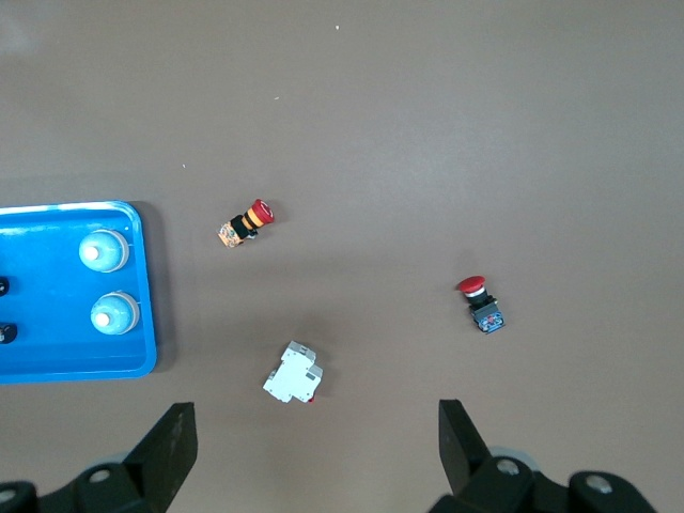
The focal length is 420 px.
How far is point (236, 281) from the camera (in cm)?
61.8
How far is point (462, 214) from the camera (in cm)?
59.0
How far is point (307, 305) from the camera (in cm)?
61.8
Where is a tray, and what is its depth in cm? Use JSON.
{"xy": [50, 298], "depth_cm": 63.4}
